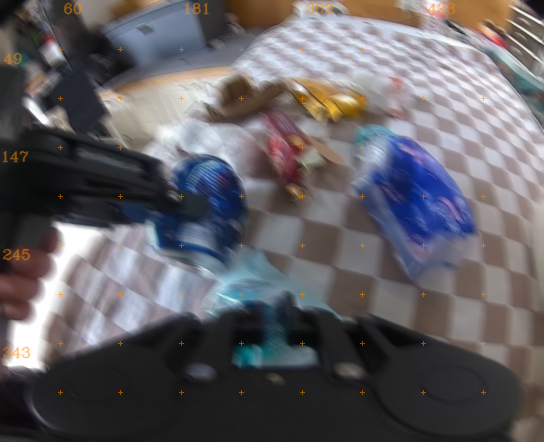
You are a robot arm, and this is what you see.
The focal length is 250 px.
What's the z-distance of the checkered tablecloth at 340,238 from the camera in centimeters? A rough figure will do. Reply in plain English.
The z-distance from the camera to the checkered tablecloth at 340,238 is 22cm.

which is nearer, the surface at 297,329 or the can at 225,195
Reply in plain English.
Looking at the surface at 297,329 and the can at 225,195, what sits nearer the lens is the surface at 297,329.

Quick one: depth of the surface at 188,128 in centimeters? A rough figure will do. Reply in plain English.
The distance between the lens and the surface at 188,128 is 25cm.

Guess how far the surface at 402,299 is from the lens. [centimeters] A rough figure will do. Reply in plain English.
The surface at 402,299 sits 19cm from the camera.

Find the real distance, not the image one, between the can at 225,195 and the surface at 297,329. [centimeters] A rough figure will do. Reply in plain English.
The can at 225,195 and the surface at 297,329 sit about 14cm from each other.

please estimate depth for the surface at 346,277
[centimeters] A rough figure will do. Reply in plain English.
From the look of it, the surface at 346,277 is 21cm from the camera.

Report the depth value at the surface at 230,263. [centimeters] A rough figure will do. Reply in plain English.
The surface at 230,263 is at a depth of 22cm.

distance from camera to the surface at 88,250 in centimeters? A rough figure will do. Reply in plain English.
Looking through the camera, the surface at 88,250 is about 24cm away.

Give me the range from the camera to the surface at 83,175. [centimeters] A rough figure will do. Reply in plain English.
From the lens, the surface at 83,175 is about 9cm away.

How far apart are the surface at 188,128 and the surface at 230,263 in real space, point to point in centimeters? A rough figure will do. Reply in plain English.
Measured point to point, the surface at 188,128 and the surface at 230,263 are 16cm apart.

